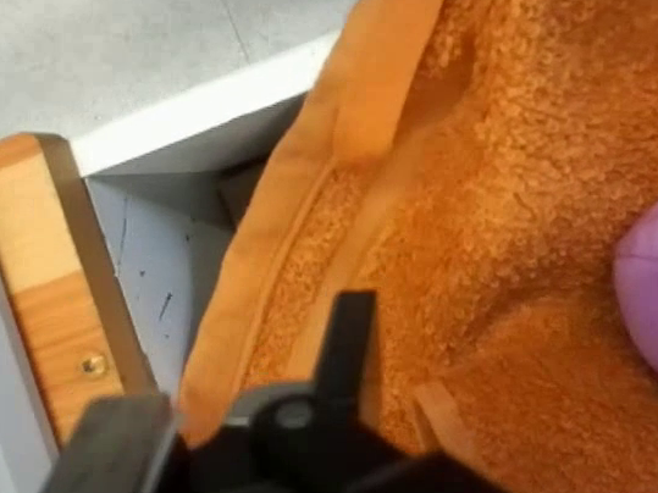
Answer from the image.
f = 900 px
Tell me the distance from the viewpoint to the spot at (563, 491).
Roughly 0.216 meters from the viewpoint.
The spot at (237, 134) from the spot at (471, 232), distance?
Roughly 0.078 meters.
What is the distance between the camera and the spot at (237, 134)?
About 0.264 meters.
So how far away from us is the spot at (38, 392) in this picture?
0.246 meters from the camera.
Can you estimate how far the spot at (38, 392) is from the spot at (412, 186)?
The distance is about 0.109 meters.
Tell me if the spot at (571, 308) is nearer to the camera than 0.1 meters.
no
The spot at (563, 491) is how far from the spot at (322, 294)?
Estimated: 0.084 meters.
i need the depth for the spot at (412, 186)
0.236 meters, roughly.
